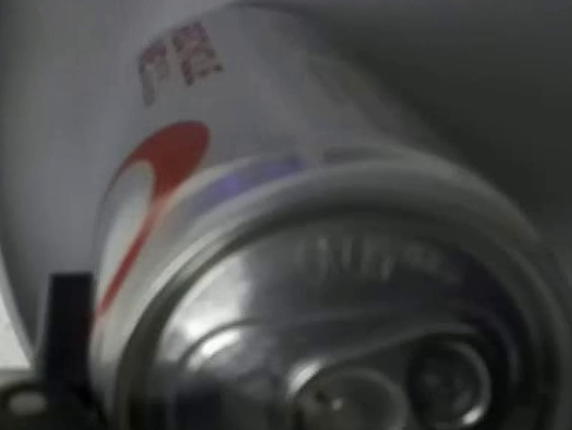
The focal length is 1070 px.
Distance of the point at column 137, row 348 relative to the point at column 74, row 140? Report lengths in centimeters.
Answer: 10 cm.
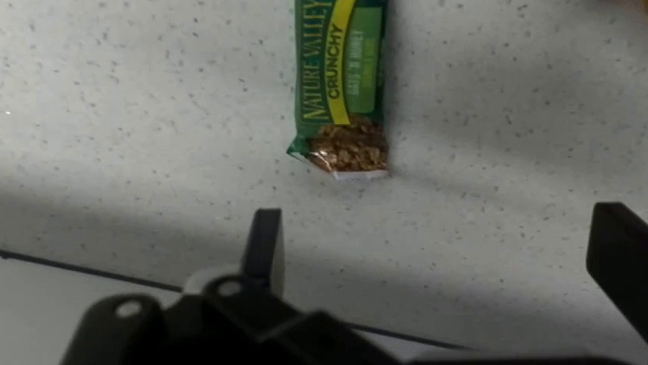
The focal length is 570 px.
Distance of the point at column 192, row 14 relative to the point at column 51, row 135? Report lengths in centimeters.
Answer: 11 cm.
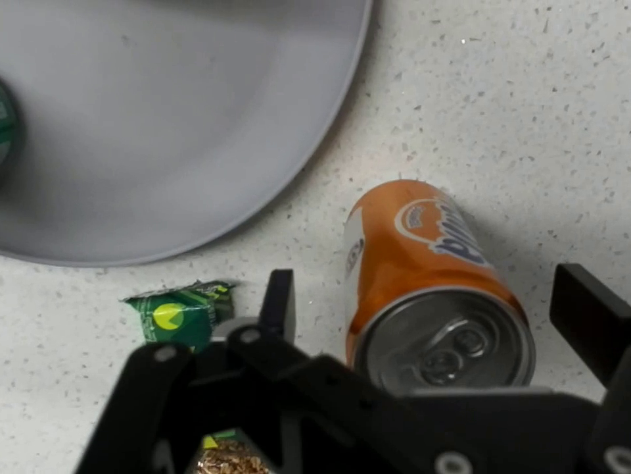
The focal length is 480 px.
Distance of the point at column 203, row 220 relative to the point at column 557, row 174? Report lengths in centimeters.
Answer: 17 cm.
